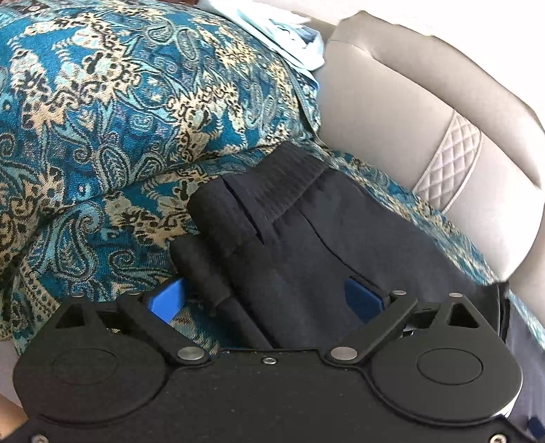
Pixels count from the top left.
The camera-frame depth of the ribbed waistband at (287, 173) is 20 cm.
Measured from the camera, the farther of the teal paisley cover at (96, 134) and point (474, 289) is point (474, 289).
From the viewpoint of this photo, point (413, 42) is 42 cm away.
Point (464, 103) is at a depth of 42 cm.
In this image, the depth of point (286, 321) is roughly 14 cm.
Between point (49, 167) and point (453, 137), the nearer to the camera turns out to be point (49, 167).
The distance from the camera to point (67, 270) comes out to 13 cm.
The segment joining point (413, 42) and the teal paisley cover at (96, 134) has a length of 62 cm.
